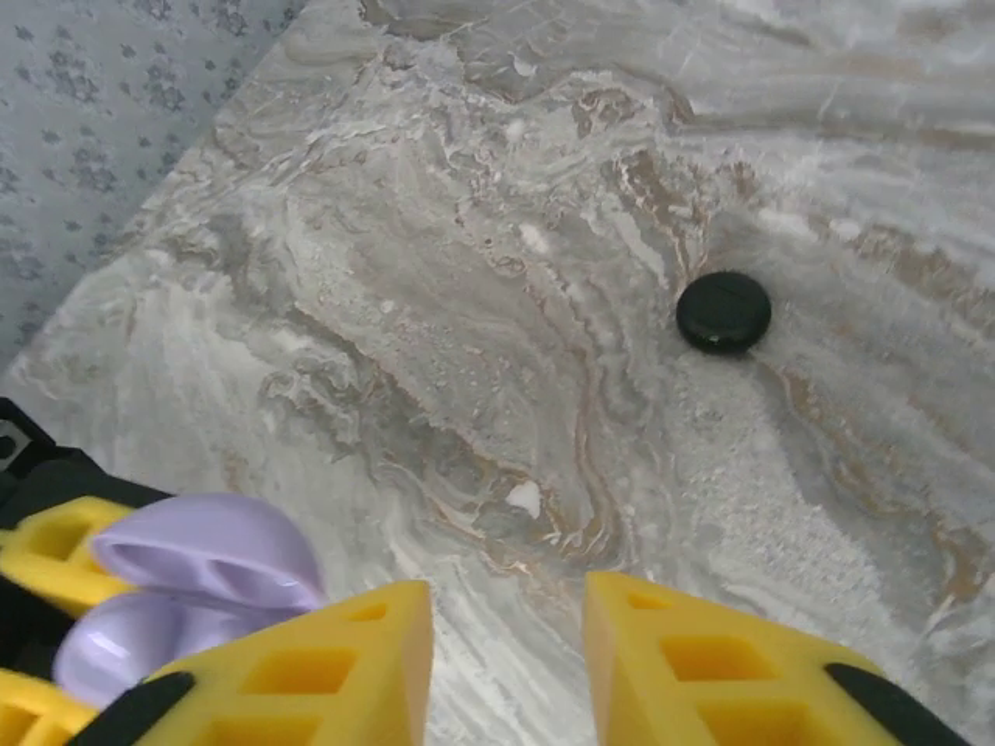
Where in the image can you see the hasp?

not found

Point to the disc.

(723, 311)

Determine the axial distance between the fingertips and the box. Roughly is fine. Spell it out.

not found

